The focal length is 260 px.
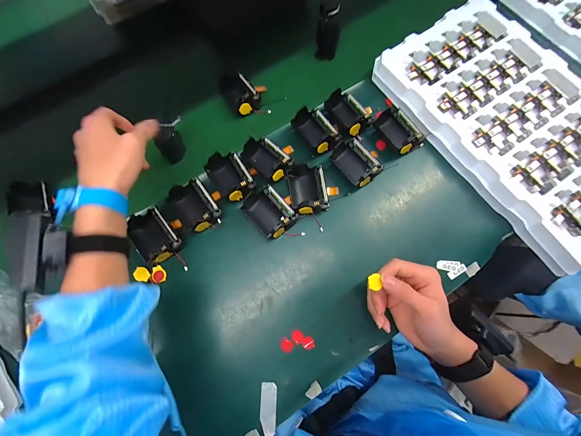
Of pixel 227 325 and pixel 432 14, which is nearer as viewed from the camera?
pixel 227 325

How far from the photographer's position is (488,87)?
0.435m

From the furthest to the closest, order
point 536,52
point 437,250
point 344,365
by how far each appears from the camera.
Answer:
point 536,52
point 437,250
point 344,365

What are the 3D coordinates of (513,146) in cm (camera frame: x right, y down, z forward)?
(33.3, -10.6, 39.2)

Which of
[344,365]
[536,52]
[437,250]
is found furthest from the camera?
[536,52]

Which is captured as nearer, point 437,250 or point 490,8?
point 437,250

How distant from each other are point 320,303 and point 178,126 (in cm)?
37.5

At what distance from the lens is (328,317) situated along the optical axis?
37.0 cm

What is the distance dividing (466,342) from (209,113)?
1.674 feet

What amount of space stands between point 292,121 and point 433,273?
11.57 inches

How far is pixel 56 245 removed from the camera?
236mm

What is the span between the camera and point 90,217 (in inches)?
10.19

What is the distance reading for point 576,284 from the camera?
55.1 centimetres

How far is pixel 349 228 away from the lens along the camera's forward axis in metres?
0.402

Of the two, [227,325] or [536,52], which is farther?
[536,52]

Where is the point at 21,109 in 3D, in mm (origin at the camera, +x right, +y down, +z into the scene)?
(-538, -217, 526)

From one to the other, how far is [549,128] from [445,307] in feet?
1.069

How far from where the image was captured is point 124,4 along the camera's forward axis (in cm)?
50.1

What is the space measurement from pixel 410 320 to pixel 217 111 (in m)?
0.442

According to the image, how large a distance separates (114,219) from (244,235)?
0.172 metres

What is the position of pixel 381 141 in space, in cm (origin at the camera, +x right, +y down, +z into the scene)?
(15.0, -12.6, 43.0)

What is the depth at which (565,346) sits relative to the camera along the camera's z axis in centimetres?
97.9

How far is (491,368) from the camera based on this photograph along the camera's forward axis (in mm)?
315
